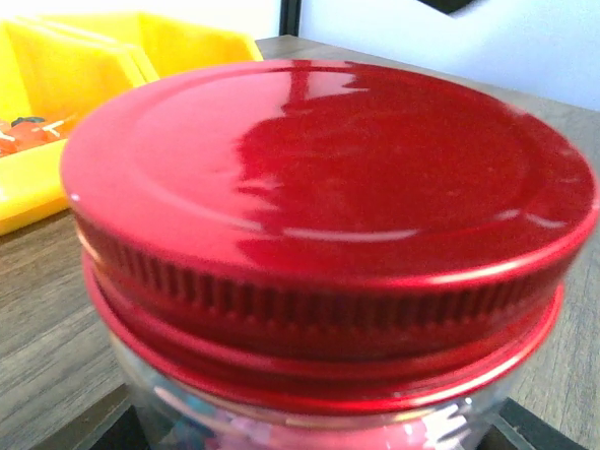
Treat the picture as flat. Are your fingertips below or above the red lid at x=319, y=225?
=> below
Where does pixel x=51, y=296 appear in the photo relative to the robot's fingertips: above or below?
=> above
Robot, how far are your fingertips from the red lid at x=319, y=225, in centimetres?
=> 6.3
